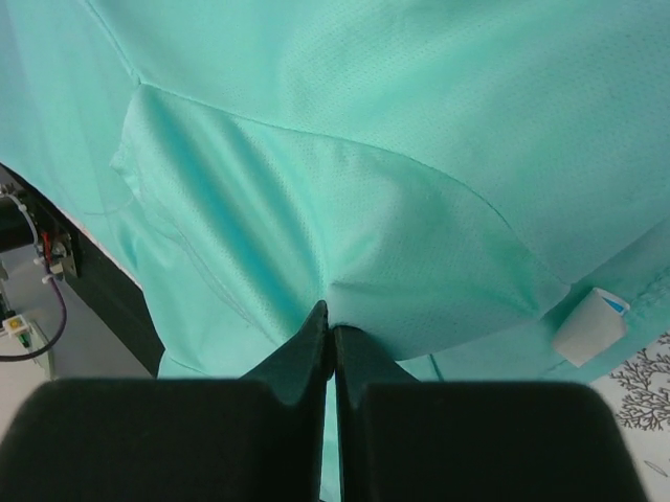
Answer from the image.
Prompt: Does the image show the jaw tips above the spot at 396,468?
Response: yes

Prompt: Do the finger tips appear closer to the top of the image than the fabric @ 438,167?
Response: no

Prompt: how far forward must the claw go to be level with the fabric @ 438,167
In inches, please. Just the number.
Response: 1.4

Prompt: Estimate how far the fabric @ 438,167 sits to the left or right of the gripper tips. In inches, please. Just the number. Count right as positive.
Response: 1.5

